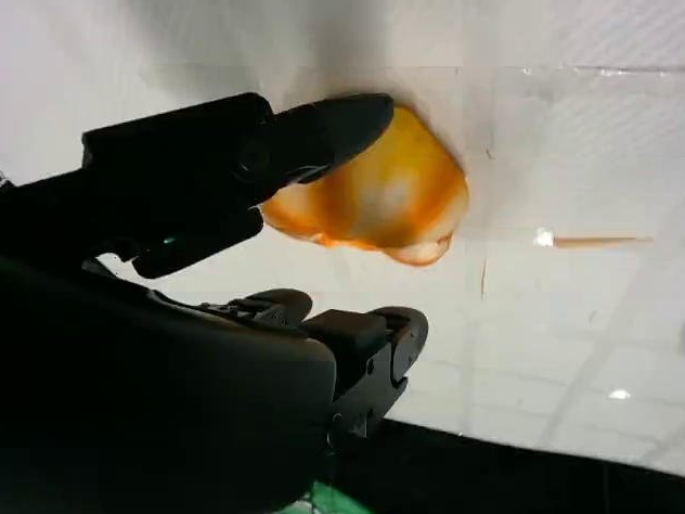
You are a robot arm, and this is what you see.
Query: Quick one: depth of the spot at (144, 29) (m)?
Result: Approx. 0.192 metres
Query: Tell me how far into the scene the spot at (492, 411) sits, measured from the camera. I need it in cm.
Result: Approx. 41.3 centimetres
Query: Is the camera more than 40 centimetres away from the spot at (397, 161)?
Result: No
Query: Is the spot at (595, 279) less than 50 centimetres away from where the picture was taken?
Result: Yes
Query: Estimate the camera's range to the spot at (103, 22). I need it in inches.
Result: Approx. 7.7 inches
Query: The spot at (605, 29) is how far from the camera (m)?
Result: Approx. 0.140 metres
